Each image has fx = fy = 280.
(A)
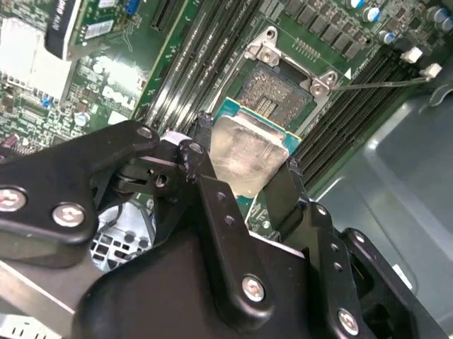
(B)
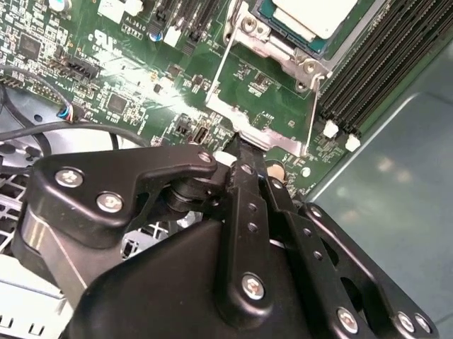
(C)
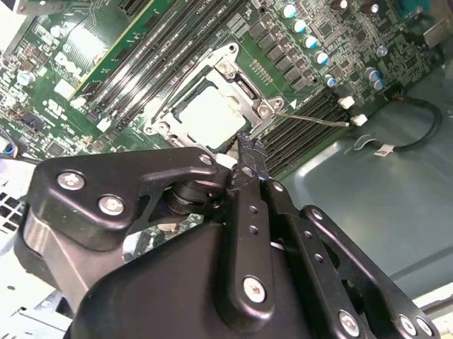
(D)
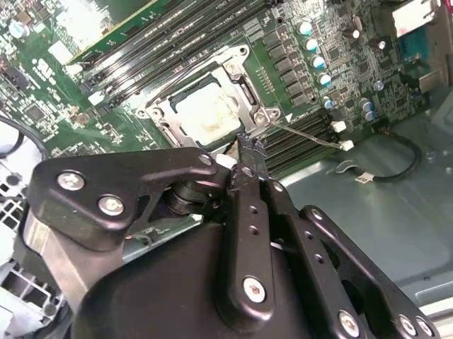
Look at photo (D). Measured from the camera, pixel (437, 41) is 18.4 centimeters away.
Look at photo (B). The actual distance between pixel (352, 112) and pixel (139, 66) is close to 14.5 centimeters.
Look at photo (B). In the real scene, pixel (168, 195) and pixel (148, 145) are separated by 8.1 centimeters, point to point.
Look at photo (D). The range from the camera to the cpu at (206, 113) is 22.2 centimeters.
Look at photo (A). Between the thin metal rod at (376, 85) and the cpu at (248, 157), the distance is 13.2 centimeters.
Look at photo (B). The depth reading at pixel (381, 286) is 9.1 centimeters.
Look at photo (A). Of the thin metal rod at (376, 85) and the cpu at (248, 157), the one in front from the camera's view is the cpu.
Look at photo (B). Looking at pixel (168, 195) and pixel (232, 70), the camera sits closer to pixel (168, 195).
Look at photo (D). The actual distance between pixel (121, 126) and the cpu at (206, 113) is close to 7.4 centimeters.
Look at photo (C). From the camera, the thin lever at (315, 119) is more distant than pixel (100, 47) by 3.2 centimeters.
